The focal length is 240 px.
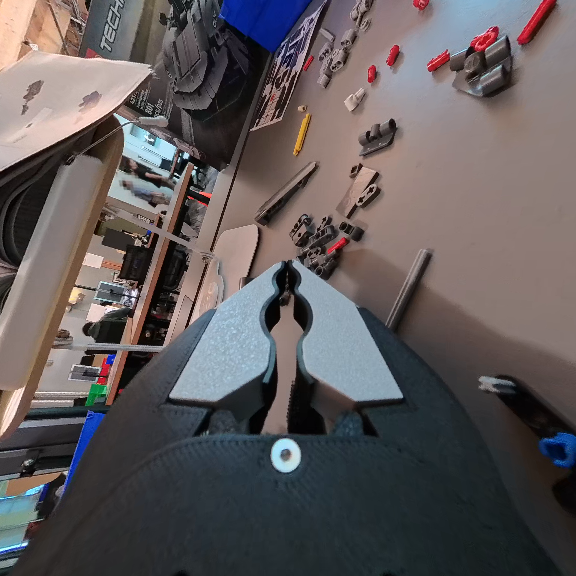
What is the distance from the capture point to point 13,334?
0.196 metres

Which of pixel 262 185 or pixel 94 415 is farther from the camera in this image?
pixel 94 415

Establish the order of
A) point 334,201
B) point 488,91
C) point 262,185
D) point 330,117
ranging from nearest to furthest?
1. point 488,91
2. point 334,201
3. point 330,117
4. point 262,185

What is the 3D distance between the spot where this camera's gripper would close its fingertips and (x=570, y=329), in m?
0.119

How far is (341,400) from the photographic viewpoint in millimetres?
64

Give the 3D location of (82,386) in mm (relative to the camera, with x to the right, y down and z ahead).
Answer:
(-3921, 1873, 4607)

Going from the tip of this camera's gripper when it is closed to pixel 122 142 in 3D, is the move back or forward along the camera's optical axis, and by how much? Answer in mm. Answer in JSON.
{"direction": "forward", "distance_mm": 90}

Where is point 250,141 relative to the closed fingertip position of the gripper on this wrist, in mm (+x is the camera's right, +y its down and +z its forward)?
(-65, -242, 273)

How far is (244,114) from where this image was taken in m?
0.500

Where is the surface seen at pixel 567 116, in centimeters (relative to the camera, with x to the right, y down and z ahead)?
(9.8, -6.0, 8.5)

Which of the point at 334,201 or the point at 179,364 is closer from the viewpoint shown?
the point at 179,364

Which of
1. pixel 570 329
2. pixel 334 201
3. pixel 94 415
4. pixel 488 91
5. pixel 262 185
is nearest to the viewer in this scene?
pixel 570 329

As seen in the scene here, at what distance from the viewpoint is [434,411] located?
2.39 inches

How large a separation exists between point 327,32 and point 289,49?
0.484 ft

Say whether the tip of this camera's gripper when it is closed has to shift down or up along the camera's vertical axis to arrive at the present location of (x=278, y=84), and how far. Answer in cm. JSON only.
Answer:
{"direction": "up", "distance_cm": 30.3}

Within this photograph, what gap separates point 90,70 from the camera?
0.257 meters

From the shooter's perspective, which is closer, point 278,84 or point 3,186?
point 3,186

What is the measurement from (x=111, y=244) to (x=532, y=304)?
15.892 ft

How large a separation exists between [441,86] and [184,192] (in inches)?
67.24

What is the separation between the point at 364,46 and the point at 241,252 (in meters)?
0.225

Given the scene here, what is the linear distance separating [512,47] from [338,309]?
138 millimetres

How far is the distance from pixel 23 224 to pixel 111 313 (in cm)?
376.7

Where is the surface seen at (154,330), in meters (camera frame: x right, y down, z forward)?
(-0.969, 0.306, 1.752)

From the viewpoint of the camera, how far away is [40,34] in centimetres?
447.0

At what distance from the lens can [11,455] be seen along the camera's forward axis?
0.532m

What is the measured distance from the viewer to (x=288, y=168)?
0.868ft

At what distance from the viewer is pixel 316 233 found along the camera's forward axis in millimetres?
176
